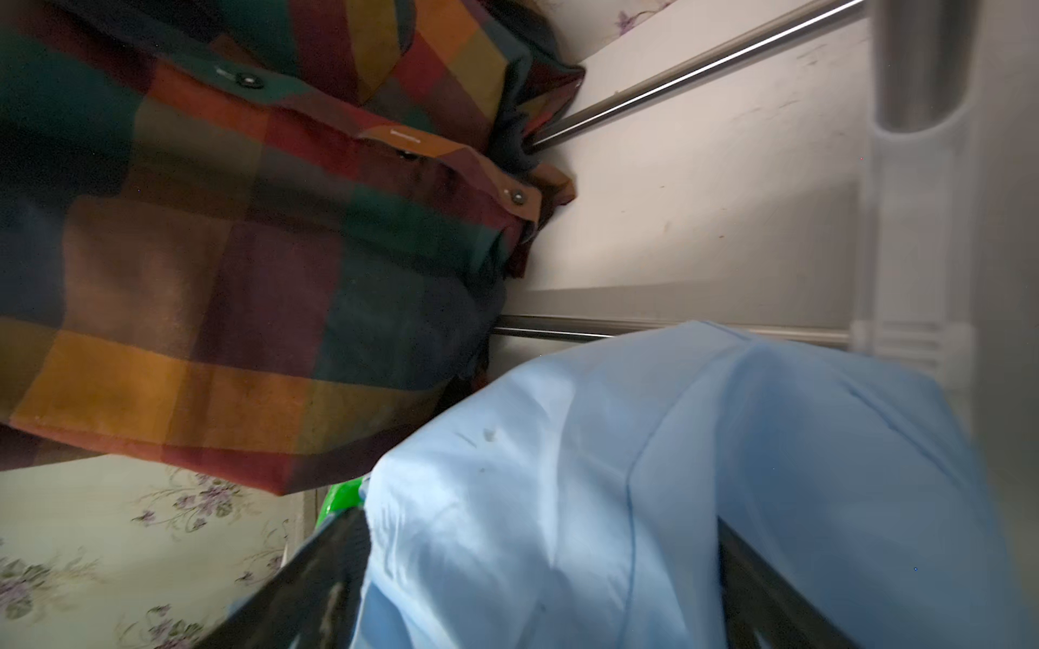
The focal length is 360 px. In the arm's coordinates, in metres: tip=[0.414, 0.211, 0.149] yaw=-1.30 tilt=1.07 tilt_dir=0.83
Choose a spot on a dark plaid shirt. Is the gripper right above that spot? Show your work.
Dark plaid shirt: pixel (196, 252)
Where the gripper would land: (712, 504)
Error right in the image ≈ -0.135 m
Error up in the image ≈ 0.101 m
Image right, in the arm's axes = (cos(yaw), sin(yaw)) = (cos(-1.30), sin(-1.30)) = (0.267, -0.964)
Image up, in the arm's axes = (-sin(yaw), cos(yaw)) = (0.964, 0.267)
Move = error right × image right + error up × image up = -0.135 × (0.267, -0.964) + 0.101 × (0.964, 0.267) = (0.061, 0.157) m
Goal = tip + move = (0.414, 0.211) + (0.061, 0.157) = (0.475, 0.368) m
Length of the move = √(0.061² + 0.157²) = 0.168 m
Lined up (within 0.02 m)? 0.168 ≥ 0.02, so no
